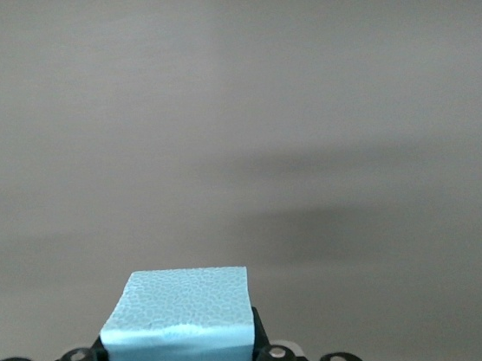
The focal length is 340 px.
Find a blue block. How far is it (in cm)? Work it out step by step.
Position in the image: (178, 332)
Endpoints: (101, 341), (253, 341)
Span in the image = 253 - 101 = 152 px
Physical span ≈ 5.6 cm
Distance = focal length * physical span / span in the image = 340 * 5.6 / 152 = 12.5 cm
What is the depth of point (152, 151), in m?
0.400
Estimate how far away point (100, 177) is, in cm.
41.2
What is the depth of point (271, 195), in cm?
41.4
